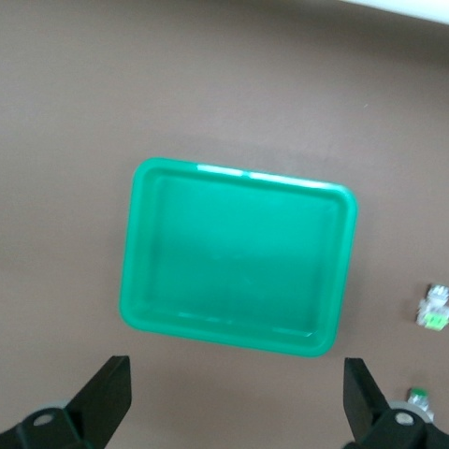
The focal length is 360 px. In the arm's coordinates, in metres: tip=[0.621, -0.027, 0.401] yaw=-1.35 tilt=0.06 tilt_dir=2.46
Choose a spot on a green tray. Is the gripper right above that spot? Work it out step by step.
Green tray: pixel (238, 253)
Spot straight below the gripper: (266, 236)
Gap right in the image ~ -0.046 m
Gap up in the image ~ -0.026 m
Image right, in the arm's axes = (cos(yaw), sin(yaw)) = (cos(-1.35), sin(-1.35)) = (0.219, -0.976)
Image up, in the arm's axes = (-sin(yaw), cos(yaw)) = (0.976, 0.219)
Move = gap right * image right + gap up * image up = -0.046 * (0.219, -0.976) + (-0.026) * (0.976, 0.219) = (-0.035, 0.039) m
New position = tip + move = (0.621, -0.027) + (-0.035, 0.039) = (0.586, 0.012) m
Length of the move = sqrt((-0.035)**2 + 0.039**2) = 0.052 m
Lined up (within 0.02 m)? 0.052 >= 0.02, so no
